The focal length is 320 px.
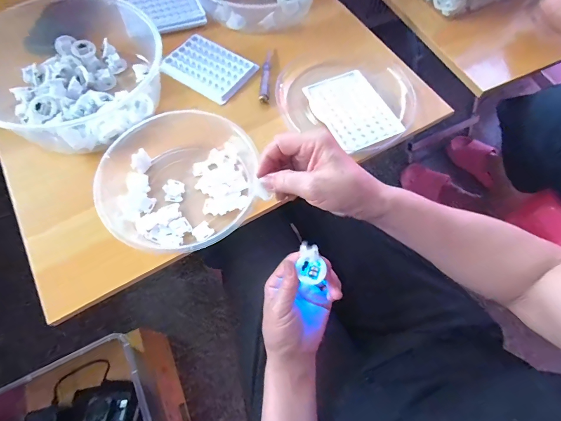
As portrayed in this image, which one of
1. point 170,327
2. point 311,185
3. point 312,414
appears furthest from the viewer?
point 170,327

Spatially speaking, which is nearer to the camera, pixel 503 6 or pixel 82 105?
pixel 82 105

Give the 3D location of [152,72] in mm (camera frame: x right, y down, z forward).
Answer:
(-185, -199, 454)

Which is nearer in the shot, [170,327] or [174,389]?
[174,389]

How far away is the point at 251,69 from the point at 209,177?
0.198m

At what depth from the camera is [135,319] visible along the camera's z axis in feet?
2.725

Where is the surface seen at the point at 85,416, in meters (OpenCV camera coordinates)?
(-0.351, 0.371, 0.567)

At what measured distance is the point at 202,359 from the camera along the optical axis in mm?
828

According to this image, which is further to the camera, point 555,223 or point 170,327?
point 170,327

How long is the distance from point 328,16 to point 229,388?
2.851ft

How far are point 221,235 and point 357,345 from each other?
9.78 inches

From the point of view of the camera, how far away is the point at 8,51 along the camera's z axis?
1.745 ft

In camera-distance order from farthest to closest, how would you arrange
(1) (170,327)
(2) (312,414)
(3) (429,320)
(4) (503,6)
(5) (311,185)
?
(1) (170,327) → (4) (503,6) → (3) (429,320) → (2) (312,414) → (5) (311,185)

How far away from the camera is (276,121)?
443mm

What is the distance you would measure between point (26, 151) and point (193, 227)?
24.8cm

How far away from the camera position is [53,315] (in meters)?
0.345

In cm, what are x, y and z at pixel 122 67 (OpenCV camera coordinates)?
(-24.5, -22.1, 48.7)

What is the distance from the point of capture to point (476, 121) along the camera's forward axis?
1.070 m

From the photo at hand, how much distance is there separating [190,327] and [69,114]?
619mm

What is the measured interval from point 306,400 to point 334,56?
0.517m

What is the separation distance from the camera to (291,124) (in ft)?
1.455

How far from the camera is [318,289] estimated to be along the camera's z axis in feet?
1.251

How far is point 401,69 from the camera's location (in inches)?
18.93
